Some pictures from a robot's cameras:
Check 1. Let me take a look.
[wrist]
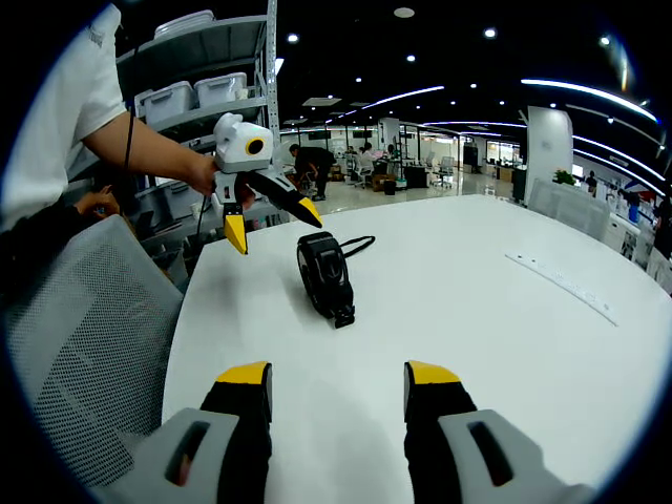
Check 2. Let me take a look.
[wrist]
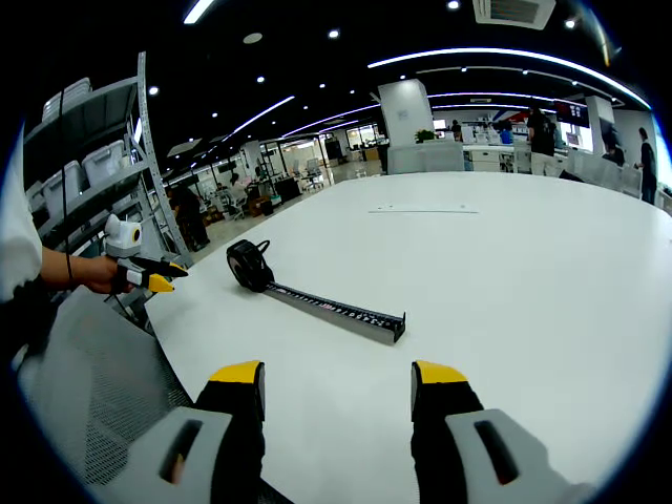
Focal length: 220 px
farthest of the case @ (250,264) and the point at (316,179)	the point at (316,179)
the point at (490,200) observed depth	493 mm
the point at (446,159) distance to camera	944 mm
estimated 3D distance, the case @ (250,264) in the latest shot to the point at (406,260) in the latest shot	252 mm
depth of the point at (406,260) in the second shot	339 mm
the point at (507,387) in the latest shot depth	123 mm
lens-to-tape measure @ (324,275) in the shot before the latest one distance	233 mm
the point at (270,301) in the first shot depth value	288 mm
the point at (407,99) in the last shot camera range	4074 mm
